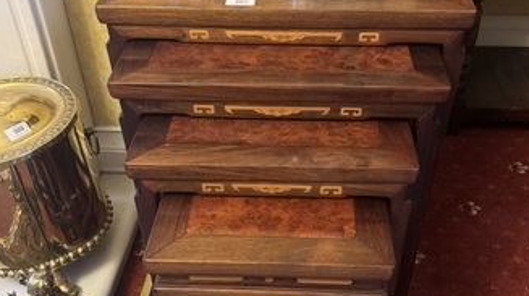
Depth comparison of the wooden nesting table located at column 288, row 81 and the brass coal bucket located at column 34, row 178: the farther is the brass coal bucket.
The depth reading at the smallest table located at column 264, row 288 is 40.6 inches.
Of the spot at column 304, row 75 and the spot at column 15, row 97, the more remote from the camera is the spot at column 15, row 97.
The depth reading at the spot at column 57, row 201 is 55.0 inches.
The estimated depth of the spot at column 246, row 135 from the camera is 42.6 inches.
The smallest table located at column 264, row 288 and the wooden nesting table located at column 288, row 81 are 9.9 inches apart.
